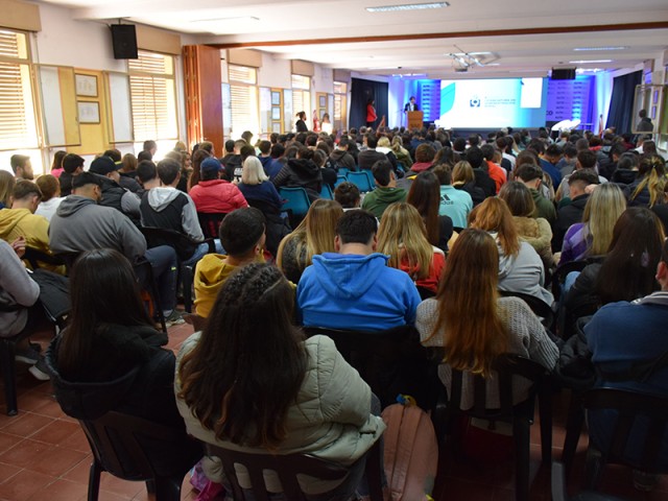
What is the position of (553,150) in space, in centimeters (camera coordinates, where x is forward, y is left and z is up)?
(631, -260, 118)

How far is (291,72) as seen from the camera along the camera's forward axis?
556 inches

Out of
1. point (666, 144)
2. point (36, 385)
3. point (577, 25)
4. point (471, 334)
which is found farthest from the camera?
point (666, 144)

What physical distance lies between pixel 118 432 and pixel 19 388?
1809 mm

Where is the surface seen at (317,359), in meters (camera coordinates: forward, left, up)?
(1.36, 0.04, -0.28)

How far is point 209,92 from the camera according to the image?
9.94 m

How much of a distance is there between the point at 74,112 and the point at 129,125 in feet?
3.90

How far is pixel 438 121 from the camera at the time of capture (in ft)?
67.6

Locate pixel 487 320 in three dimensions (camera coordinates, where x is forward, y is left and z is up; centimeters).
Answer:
(186, -54, -25)

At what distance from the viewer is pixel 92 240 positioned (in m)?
3.33

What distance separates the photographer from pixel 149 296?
3713 millimetres

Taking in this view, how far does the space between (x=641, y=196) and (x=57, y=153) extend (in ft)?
18.5

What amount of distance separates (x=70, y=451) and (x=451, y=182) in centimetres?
360

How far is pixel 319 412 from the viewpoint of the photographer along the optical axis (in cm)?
136

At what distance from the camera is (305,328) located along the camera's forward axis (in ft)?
6.87

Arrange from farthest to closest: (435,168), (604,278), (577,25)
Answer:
(577,25) → (435,168) → (604,278)

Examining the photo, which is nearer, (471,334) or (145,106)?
(471,334)

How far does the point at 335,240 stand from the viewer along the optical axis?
270cm

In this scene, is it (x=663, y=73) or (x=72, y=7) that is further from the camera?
(x=663, y=73)

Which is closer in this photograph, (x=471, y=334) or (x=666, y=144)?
(x=471, y=334)

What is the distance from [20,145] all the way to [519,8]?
22.8 ft

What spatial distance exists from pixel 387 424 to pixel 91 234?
90.0 inches

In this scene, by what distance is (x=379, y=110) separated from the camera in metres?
21.3
